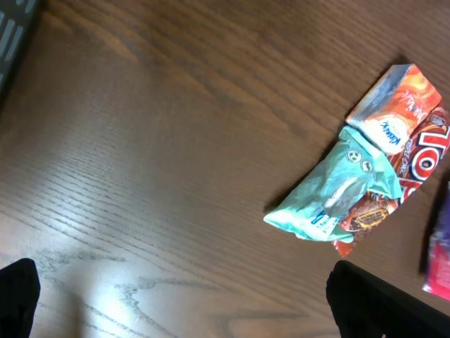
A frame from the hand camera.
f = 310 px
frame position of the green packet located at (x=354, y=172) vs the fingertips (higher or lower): higher
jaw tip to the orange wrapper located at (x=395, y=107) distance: 28.6 cm
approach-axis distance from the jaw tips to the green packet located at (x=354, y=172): 18.1 cm
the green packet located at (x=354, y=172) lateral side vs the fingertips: right
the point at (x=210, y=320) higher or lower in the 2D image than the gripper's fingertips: lower
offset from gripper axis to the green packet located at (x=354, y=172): 16.2 cm to the right and 5.4 cm down
